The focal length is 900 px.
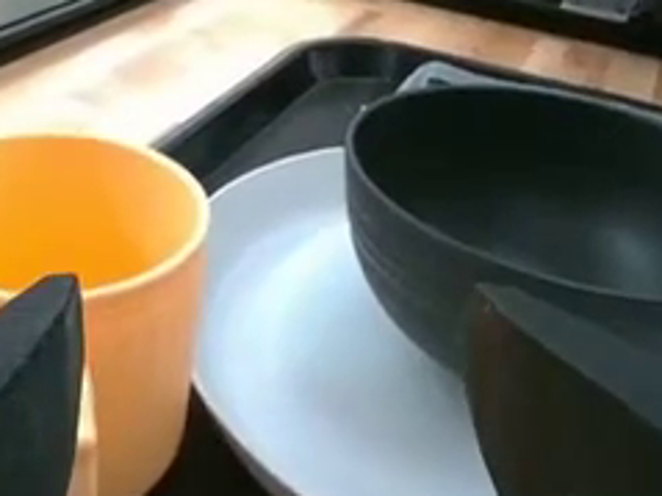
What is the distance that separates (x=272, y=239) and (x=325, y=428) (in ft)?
0.328

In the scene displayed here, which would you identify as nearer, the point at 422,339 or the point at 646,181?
the point at 422,339

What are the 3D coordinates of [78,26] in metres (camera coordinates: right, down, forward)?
(-0.174, -0.152, 0.591)

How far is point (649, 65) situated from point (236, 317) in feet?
1.599

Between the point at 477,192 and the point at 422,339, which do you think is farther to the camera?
the point at 477,192

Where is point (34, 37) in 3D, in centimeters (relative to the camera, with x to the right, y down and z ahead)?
(-19.3, -13.6, 55.4)

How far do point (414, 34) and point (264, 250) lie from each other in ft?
1.246

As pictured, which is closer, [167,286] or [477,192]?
[167,286]

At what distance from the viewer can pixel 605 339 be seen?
0.093m

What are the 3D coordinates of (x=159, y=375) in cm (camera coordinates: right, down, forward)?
(-4.5, 3.3, 23.2)

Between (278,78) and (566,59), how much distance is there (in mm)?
278

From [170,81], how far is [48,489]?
0.470m

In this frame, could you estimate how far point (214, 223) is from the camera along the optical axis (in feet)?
1.155

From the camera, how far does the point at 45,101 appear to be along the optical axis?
19.36 inches

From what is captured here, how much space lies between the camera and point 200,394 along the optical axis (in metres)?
0.272

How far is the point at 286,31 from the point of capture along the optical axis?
635 millimetres

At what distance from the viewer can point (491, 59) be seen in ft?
2.212

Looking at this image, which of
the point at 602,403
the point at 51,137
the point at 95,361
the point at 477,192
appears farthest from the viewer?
the point at 477,192

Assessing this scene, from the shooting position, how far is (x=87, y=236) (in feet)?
0.903

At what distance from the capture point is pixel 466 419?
30.3 cm

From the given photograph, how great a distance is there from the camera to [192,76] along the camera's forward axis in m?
0.547

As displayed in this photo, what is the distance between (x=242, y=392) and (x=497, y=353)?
20.5 cm

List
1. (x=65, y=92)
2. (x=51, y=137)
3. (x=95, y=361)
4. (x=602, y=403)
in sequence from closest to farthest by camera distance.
(x=602, y=403) < (x=95, y=361) < (x=51, y=137) < (x=65, y=92)
